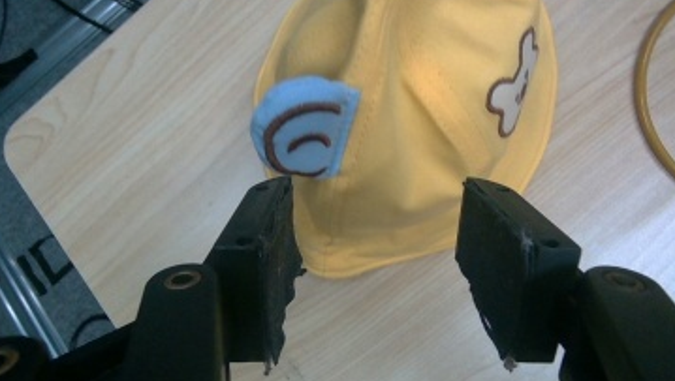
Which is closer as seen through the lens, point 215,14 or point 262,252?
point 262,252

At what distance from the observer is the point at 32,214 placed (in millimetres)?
1002

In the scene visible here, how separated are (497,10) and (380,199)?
0.09 meters

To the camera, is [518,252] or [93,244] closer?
[518,252]

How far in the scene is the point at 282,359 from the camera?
0.26 meters

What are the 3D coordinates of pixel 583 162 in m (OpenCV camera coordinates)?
(0.151, -0.017, 0.248)

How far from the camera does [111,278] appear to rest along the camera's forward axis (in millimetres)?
286

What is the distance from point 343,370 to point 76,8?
1.19 m

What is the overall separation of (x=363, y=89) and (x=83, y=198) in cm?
24.7

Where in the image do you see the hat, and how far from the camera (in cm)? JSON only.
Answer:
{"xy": [431, 85], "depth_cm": 17.2}

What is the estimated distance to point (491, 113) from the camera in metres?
0.18

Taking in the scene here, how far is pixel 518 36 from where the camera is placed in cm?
17.1

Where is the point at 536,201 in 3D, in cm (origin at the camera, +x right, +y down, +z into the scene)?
(12.3, 0.7, 24.9)

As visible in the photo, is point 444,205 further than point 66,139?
No

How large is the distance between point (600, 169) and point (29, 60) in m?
1.29

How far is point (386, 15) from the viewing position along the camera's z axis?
0.504ft

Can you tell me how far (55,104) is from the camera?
312 mm

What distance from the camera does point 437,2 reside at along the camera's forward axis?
0.17 m
